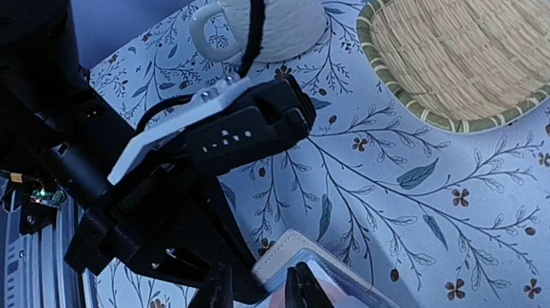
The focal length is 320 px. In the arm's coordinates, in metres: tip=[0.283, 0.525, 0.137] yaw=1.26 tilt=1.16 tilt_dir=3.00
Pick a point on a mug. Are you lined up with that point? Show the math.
Mug: at (295, 18)
Going straight down, the gripper lands at: (324, 302)
Gap right in the image ≈ 0.014 m, ignoring height (the point only appears left of the landing spot because of the viewpoint)
Gap up in the image ≈ 0.226 m
Image right, in the arm's axes = (cos(yaw), sin(yaw)) = (cos(1.26), sin(1.26)) = (0.306, 0.952)
Image up, in the arm's axes = (-sin(yaw), cos(yaw)) = (-0.952, 0.306)
Move = gap right * image right + gap up * image up = 0.014 * (0.306, 0.952) + 0.226 * (-0.952, 0.306) = (-0.211, 0.082) m
Goal = tip + move = (0.283, 0.525) + (-0.211, 0.082) = (0.072, 0.607) m
Length of the move = sqrt((-0.211)^2 + 0.082^2) = 0.226 m
Lined up (within 0.02 m)? 0.226 >= 0.02, so no
